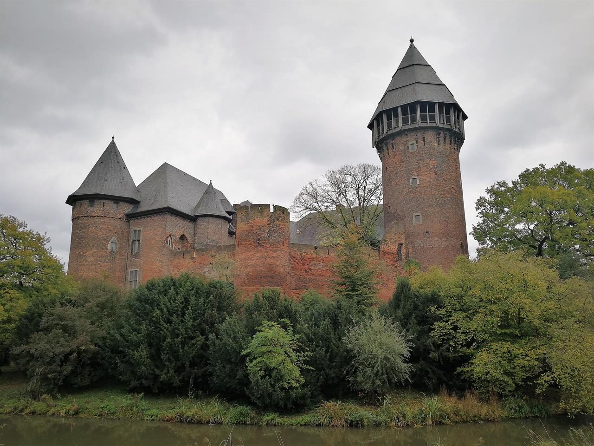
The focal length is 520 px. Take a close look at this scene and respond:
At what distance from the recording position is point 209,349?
17.7 meters

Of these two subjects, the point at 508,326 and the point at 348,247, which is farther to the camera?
the point at 348,247

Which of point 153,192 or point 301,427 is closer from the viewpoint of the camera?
point 301,427

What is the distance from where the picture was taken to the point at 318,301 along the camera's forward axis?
21312 mm

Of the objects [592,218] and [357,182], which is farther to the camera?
[357,182]

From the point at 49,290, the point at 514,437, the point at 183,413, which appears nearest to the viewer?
the point at 514,437

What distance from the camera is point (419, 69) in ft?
104

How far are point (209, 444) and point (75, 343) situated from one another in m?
8.45

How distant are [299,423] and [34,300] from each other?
11682 millimetres

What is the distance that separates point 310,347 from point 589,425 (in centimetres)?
845

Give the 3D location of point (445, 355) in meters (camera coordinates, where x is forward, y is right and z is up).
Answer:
(17.78, 5.10, -4.55)

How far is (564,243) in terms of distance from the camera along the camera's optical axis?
23.6 metres

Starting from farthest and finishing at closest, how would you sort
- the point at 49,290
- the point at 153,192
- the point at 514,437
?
the point at 153,192 → the point at 49,290 → the point at 514,437

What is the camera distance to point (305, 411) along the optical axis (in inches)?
637

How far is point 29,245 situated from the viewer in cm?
2125

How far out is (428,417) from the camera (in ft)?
50.8

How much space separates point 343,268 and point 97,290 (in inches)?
398

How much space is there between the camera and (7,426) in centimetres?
1559

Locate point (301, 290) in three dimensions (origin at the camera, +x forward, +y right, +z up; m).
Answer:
(24.38, 0.23, -3.18)

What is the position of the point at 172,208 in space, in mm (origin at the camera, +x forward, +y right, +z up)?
(29000, -6986, 794)

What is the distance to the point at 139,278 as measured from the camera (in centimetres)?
2802

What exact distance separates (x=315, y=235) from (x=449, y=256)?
12.9 meters

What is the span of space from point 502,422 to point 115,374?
43.6 feet
